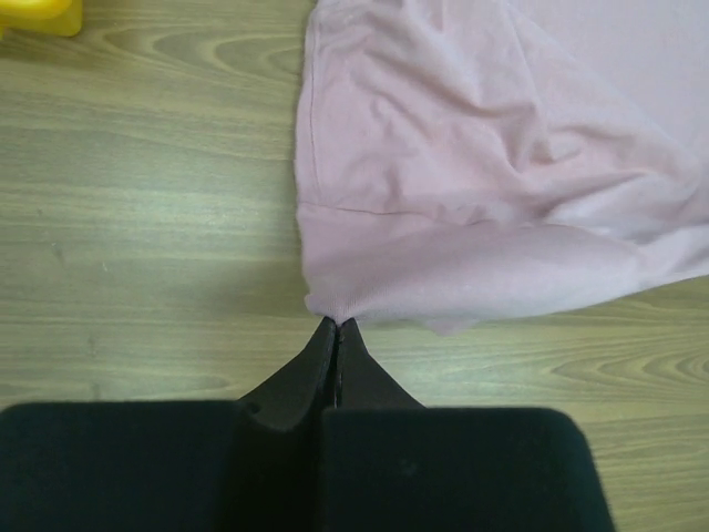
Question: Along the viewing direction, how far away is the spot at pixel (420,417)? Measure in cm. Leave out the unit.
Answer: 3.3

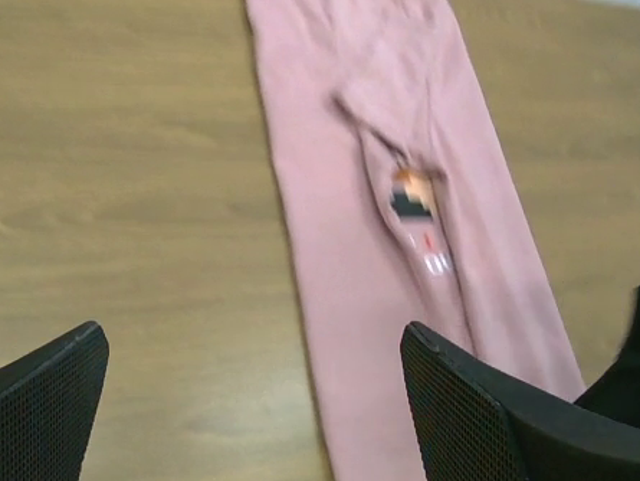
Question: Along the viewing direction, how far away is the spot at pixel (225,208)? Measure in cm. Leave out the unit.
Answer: 40.5

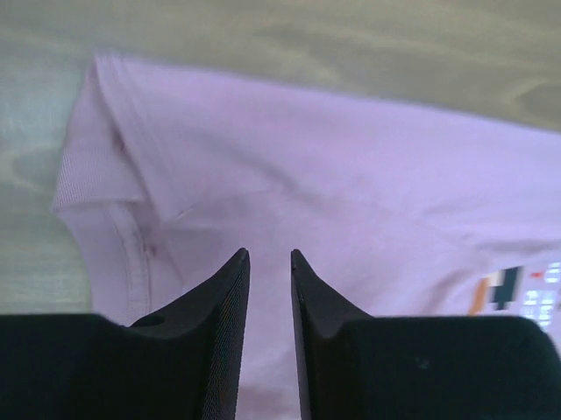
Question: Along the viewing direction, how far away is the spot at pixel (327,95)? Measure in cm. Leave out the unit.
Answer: 18.9

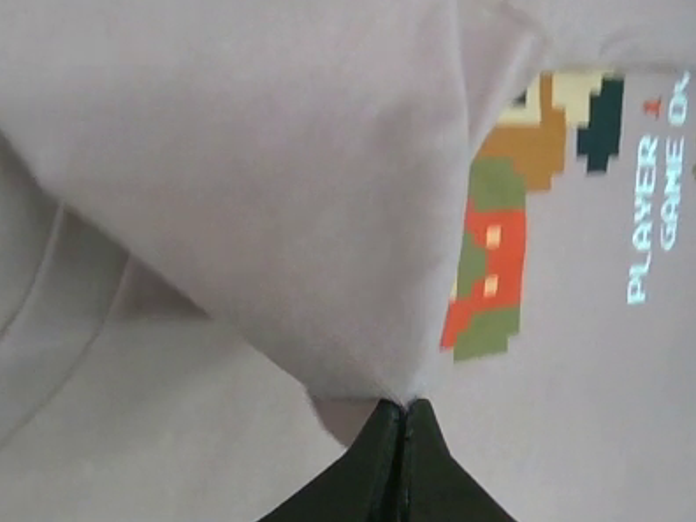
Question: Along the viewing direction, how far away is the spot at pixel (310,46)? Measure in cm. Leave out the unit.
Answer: 21.3

